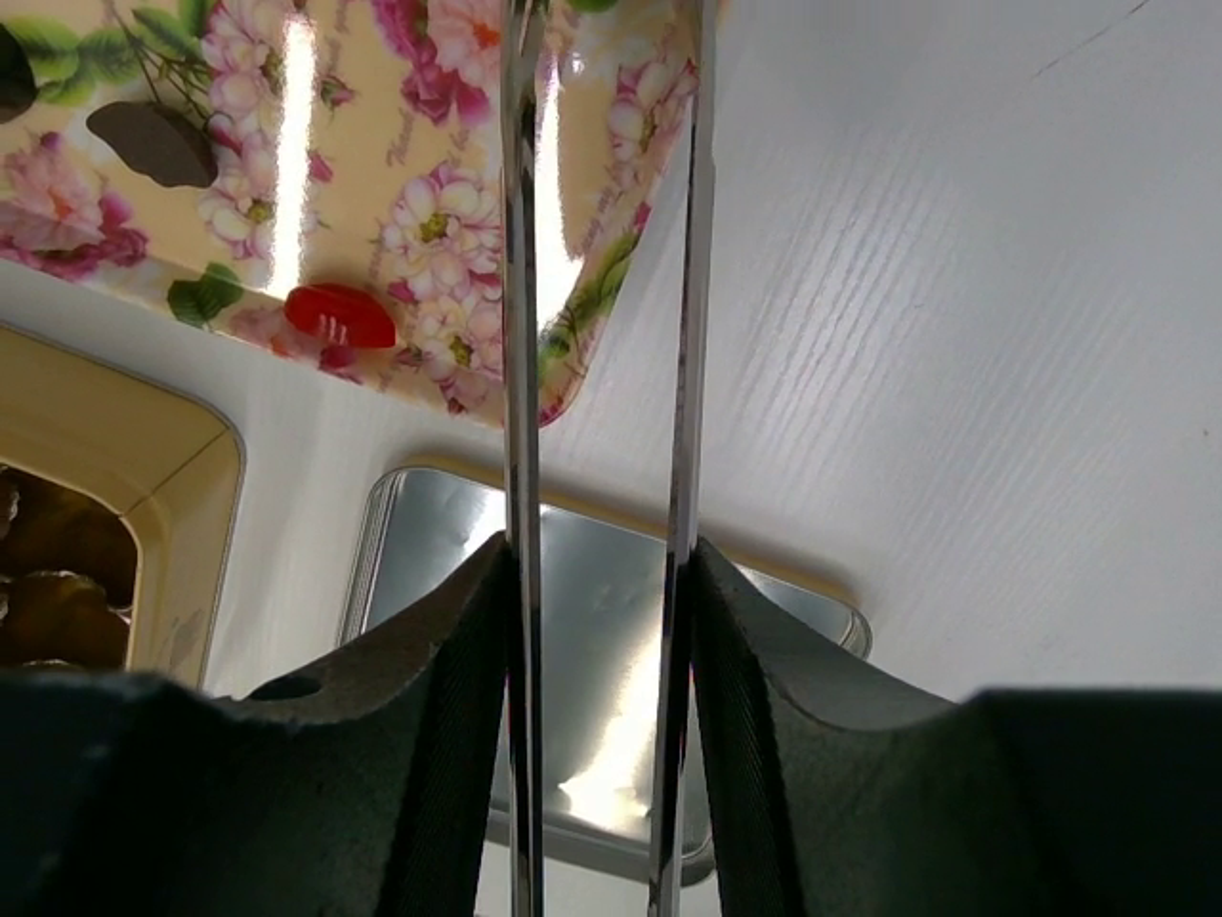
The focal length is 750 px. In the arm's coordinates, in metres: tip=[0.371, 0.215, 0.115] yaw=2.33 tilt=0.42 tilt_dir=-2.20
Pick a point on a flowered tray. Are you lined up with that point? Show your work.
Flowered tray: at (346, 113)
Spot straight below the gripper: (630, 380)
Error right in the image: about -0.078 m
Error up in the image: about 0.076 m
Image right, in the arm's axes = (cos(yaw), sin(yaw)) = (cos(2.33), sin(2.33)) = (-0.688, 0.725)
Image up, in the arm's axes = (-sin(yaw), cos(yaw)) = (-0.725, -0.688)
Move = error right * image right + error up * image up = -0.078 * (-0.688, 0.725) + 0.076 * (-0.725, -0.688) = (-0.001, -0.109) m
New position = tip + move = (0.371, 0.215) + (-0.001, -0.109) = (0.370, 0.106) m
Distance to move = sqrt((-0.001)^2 + (-0.109)^2) = 0.109 m
Lined up (within 0.02 m)? 0.109 >= 0.02, so no
